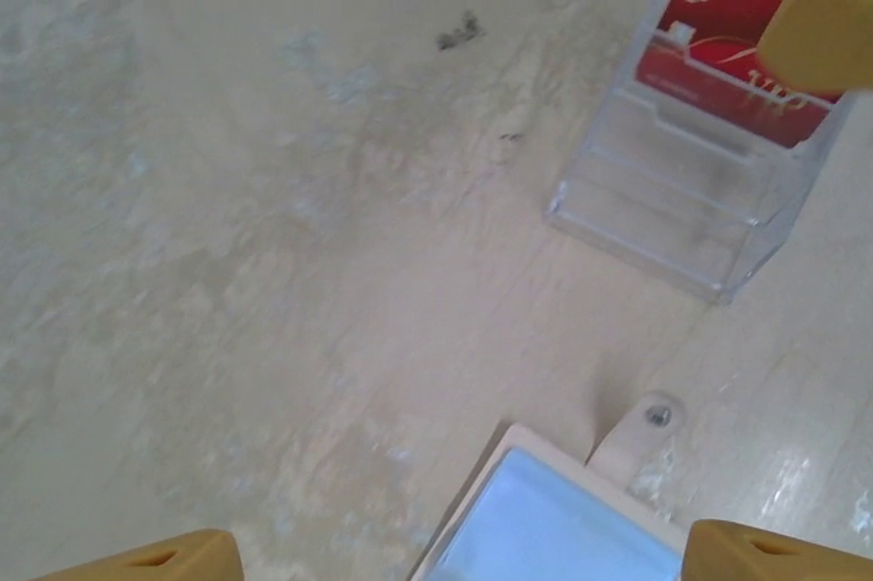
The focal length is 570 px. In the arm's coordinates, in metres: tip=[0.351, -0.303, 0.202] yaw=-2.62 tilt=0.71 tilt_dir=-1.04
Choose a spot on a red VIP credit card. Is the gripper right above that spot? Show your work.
Red VIP credit card: at (713, 32)
Where the gripper would land: (458, 512)
Gap right in the picture ≈ 0.116 m
Gap up in the picture ≈ 0.212 m
Picture right, in the arm's axes = (cos(yaw), sin(yaw)) = (cos(-2.62), sin(-2.62)) = (-0.867, -0.498)
Picture up, in the arm's axes = (-sin(yaw), cos(yaw)) = (0.498, -0.867)
Move = gap right * picture right + gap up * picture up = 0.116 * (-0.867, -0.498) + 0.212 * (0.498, -0.867) = (0.005, -0.242) m
New position = tip + move = (0.351, -0.303) + (0.005, -0.242) = (0.356, -0.545) m
Distance to move = sqrt(0.005^2 + (-0.242)^2) = 0.242 m
Lined up (within 0.02 m)? 0.242 >= 0.02, so no
